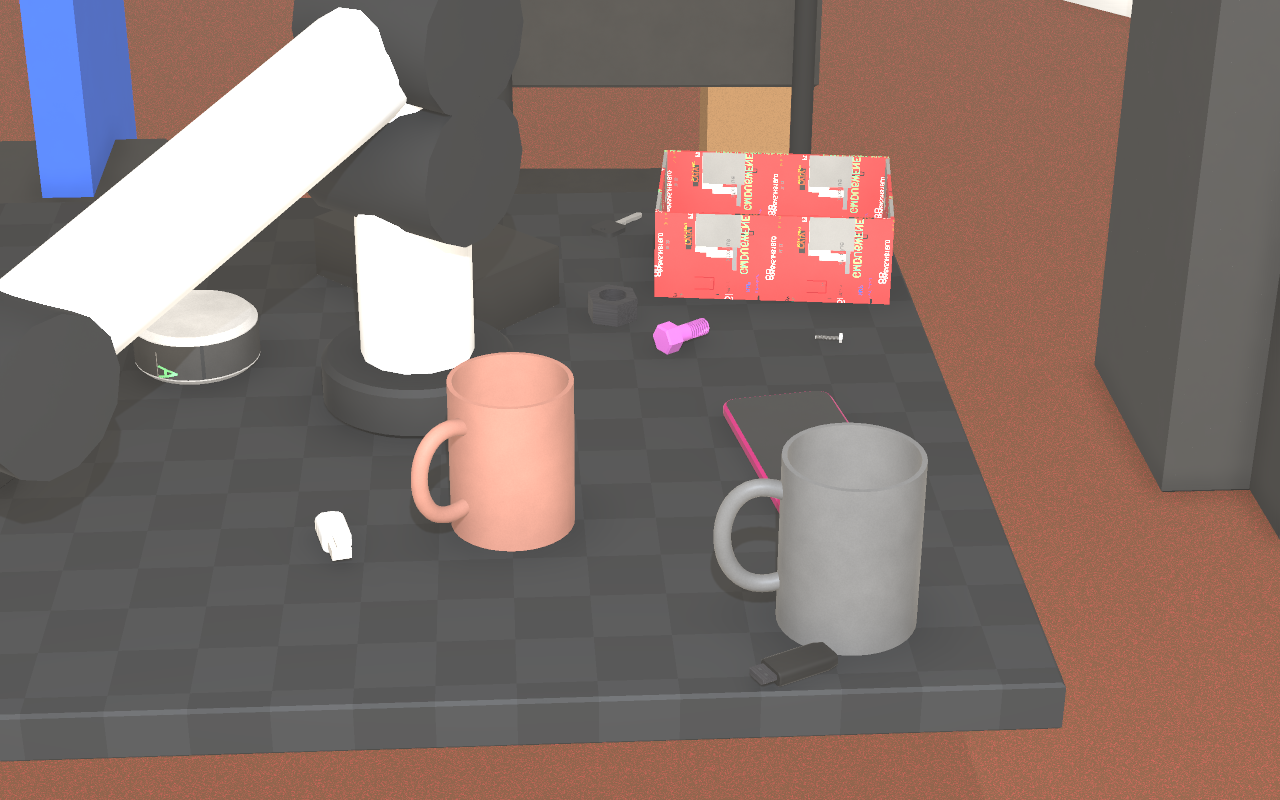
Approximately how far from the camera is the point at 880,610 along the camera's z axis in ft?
4.219

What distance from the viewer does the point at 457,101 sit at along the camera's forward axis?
1.432 m

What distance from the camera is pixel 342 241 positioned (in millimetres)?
1712

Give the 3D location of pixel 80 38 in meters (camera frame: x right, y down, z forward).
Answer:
(-0.673, -0.435, 2.836)

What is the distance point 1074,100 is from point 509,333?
3156mm

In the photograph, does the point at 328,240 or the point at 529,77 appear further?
the point at 529,77

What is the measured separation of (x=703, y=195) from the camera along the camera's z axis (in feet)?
5.930

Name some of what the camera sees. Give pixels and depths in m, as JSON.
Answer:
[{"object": "plug", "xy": [795, 664], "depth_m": 1.271}, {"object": "mug", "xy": [505, 452], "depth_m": 1.363}]

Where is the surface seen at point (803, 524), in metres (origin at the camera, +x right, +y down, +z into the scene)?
(0.088, 0.067, 1.272)

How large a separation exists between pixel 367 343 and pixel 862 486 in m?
0.371

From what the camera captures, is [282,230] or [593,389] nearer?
[593,389]

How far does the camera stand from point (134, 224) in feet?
4.387

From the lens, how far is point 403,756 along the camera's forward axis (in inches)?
105.12

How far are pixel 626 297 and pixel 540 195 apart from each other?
0.243 meters

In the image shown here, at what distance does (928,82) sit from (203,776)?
2.560m

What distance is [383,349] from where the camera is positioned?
4.985ft

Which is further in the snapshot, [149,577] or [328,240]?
[328,240]

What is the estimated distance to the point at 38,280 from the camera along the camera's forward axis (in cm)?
131.7
